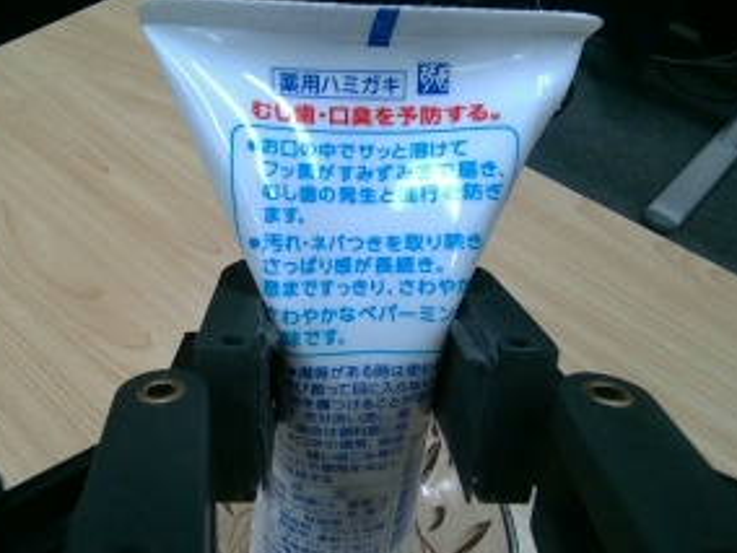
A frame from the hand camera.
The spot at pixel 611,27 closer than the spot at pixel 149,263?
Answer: no
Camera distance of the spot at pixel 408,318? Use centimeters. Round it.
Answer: 9
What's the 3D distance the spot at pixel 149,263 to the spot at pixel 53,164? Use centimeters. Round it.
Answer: 10
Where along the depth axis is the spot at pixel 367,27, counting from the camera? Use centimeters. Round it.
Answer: 8
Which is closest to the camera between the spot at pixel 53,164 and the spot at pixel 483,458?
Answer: spot at pixel 483,458
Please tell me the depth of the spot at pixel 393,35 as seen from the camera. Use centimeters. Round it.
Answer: 8
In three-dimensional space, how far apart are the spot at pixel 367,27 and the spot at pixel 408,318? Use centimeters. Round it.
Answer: 4
